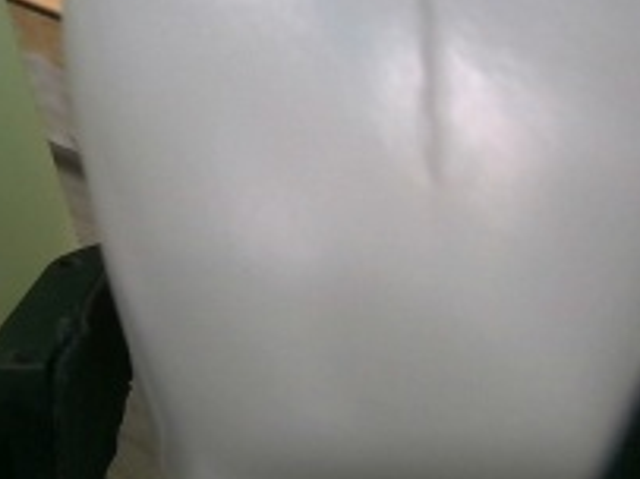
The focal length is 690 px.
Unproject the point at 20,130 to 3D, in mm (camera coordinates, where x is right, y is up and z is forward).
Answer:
(-59, 21, 129)

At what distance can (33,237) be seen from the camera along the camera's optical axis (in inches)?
5.29

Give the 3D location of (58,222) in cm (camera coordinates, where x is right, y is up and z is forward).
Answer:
(-6.0, 0.4, 15.3)

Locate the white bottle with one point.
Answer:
(386, 190)

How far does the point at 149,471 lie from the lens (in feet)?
0.714

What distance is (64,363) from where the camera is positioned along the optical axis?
0.072 m

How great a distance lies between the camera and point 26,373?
0.069 metres

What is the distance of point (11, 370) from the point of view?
69 mm

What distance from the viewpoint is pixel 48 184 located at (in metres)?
0.143

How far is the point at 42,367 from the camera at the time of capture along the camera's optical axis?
6.9cm

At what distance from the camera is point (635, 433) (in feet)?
0.262
